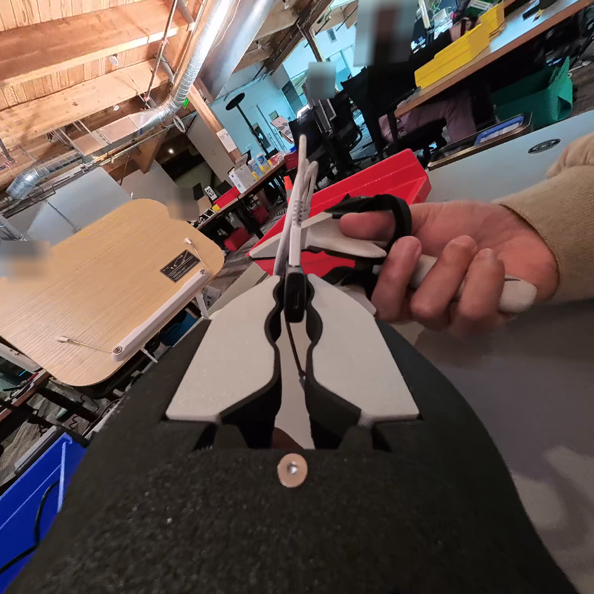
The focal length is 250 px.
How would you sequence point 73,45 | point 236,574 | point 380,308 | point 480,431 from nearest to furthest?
1. point 236,574
2. point 480,431
3. point 380,308
4. point 73,45

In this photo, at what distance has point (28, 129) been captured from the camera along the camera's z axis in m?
3.695

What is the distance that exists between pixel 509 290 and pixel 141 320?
1.621 ft

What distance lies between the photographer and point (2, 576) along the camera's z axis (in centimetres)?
29.8

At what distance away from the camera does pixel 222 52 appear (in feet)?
14.311

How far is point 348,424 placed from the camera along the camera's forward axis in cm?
6.6

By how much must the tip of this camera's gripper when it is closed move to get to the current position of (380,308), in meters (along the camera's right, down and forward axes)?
(0.056, 0.018, 0.020)

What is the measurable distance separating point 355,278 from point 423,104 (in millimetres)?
2022

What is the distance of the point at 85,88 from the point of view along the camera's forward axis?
408.0 centimetres

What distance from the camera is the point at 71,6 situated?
2.947 m

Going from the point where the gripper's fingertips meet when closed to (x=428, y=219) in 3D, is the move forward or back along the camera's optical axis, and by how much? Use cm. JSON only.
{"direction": "forward", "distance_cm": 3.3}

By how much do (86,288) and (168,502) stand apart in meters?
0.517

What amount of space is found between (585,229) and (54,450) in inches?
23.10

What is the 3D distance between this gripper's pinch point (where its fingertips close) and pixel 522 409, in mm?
180

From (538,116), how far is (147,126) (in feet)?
19.626

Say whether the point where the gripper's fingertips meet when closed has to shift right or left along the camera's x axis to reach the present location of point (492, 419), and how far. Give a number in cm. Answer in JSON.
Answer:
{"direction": "right", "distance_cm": 13.9}

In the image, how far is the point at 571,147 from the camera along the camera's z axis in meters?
0.184

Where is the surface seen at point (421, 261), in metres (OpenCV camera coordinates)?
(0.085, -0.024, 0.170)

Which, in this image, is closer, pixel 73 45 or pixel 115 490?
pixel 115 490

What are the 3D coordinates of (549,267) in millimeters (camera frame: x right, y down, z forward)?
(160, -19, 158)

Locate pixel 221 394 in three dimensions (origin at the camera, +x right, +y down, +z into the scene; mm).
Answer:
(-20, 26, 68)

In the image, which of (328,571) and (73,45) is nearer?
(328,571)

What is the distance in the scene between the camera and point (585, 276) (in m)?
0.156

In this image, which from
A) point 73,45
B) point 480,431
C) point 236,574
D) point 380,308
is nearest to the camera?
point 236,574

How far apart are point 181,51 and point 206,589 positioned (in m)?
6.552

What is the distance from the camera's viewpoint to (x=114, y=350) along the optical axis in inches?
15.27

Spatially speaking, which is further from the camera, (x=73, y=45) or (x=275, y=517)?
(x=73, y=45)
